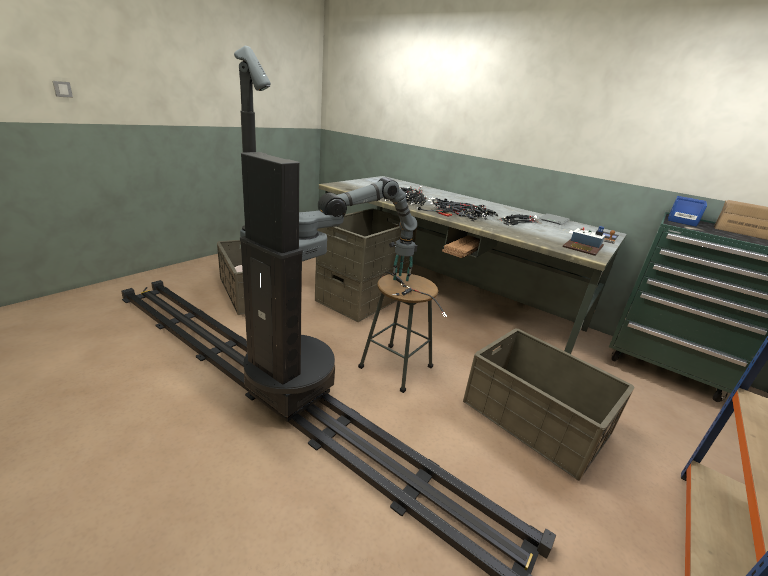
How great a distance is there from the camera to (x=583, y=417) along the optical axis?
1625 mm

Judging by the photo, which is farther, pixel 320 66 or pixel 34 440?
pixel 320 66

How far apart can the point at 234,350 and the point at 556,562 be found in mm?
1848

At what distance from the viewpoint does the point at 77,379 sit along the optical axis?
1.97 metres

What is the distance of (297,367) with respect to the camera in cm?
176.4

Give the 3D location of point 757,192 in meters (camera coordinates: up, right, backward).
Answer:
(0.557, 2.177, -2.254)

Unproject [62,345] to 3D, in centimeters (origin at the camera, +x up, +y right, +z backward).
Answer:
(-32.6, -182.5, -219.6)

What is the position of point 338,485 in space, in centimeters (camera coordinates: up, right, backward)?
(-81.0, -18.7, -158.5)

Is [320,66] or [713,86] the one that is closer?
[713,86]

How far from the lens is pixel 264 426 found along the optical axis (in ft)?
5.98

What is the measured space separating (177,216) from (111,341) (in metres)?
1.28

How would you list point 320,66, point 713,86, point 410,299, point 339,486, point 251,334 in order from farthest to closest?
point 320,66, point 713,86, point 410,299, point 251,334, point 339,486

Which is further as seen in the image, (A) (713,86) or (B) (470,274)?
(B) (470,274)

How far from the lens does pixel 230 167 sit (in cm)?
341.1

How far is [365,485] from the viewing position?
1.60 meters

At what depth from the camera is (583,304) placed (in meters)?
2.22

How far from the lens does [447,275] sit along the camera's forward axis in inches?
144.83

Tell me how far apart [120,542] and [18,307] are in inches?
79.27

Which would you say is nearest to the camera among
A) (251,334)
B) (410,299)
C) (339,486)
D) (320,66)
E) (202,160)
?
(339,486)

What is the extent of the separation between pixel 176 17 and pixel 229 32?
1.357 ft

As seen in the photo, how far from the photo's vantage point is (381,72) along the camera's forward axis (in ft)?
11.39

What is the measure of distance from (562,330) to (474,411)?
1.30m

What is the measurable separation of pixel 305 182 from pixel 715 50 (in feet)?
11.06
